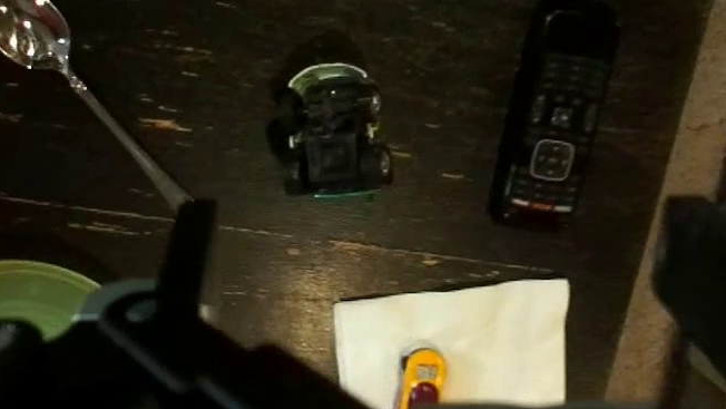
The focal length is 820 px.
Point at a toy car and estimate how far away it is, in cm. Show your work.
Position in the image: (334, 156)
Edges: (316, 64), (340, 194)
Apparent span = √((340 - 316)² + (194 - 64)²) = 132 px
Actual span ≈ 8.1 cm
Depth = focal length · actual span / apparent span = 820 · 8.1 / 132 = 50.3 cm
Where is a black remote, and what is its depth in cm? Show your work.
Position in the image: (572, 37)
Edges: (527, 224), (580, 0)
Apparent span = √((580 - 527)² + (224 - 0)²) = 230 px
Actual span ≈ 14.8 cm
Depth = focal length · actual span / apparent span = 820 · 14.8 / 230 = 52.8 cm
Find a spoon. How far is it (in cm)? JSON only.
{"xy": [22, 22], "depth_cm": 48.3}
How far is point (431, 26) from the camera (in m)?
0.52
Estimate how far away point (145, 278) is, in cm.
54.2
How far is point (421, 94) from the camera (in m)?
0.53
